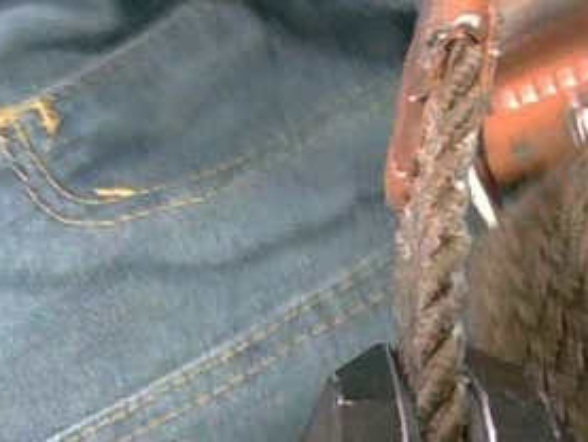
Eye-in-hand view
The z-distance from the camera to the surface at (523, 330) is 12 cm.
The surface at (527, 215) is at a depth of 12 cm.
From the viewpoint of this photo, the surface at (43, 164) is 22 cm away.
